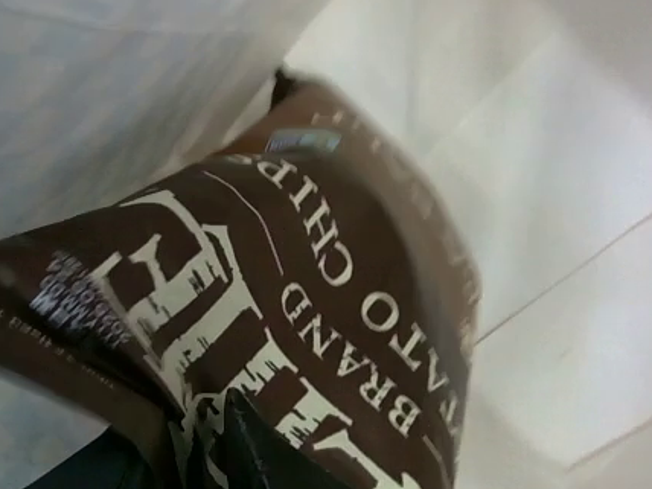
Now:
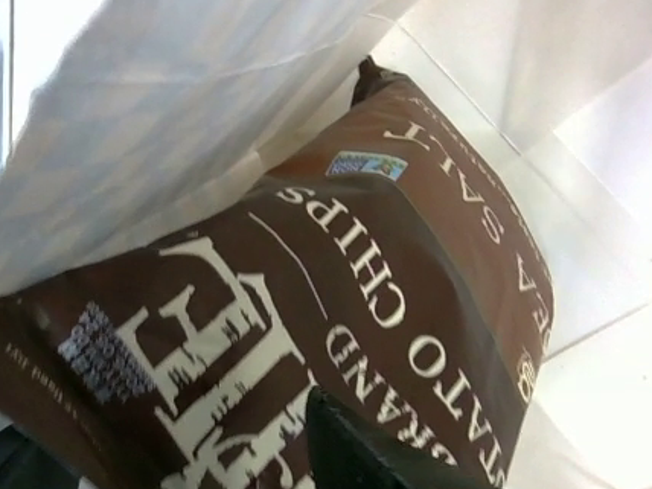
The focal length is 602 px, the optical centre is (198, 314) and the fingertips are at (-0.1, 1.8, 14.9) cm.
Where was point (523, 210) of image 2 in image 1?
[442, 196]
